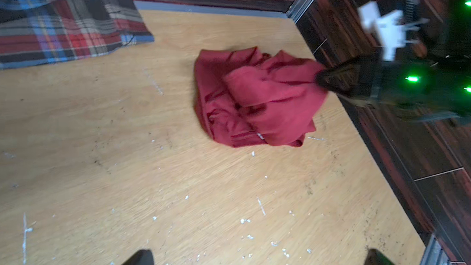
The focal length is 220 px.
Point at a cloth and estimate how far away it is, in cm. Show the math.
Position in the image: (261, 97)
Edges: (198, 97), (325, 96)
Size in the image = √((325 − 198)² + (97 − 96)²) = 127 px
Physical size ≈ 21.8 cm
Depth = focal length × physical size ÷ size in the image = 220 × 21.8 ÷ 127 = 37.8 cm
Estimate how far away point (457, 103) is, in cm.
25.3
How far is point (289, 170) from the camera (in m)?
0.44
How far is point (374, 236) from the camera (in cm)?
49.5
